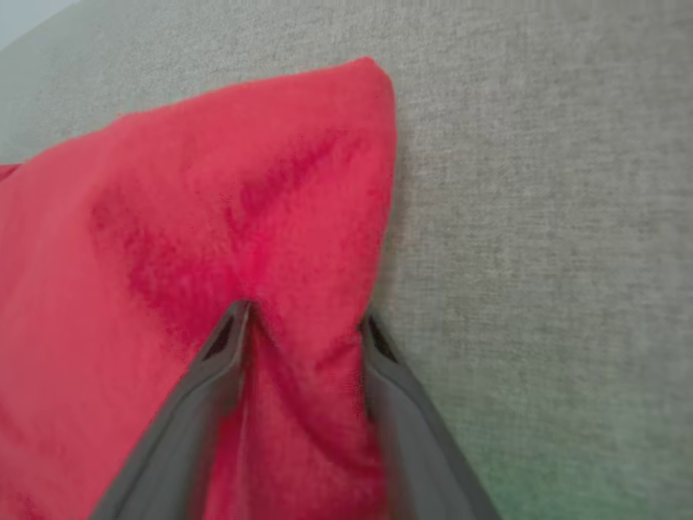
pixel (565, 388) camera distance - 8.4 cm
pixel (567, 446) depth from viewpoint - 8.2 cm
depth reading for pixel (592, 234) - 8.9 cm
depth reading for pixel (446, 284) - 9.6 cm
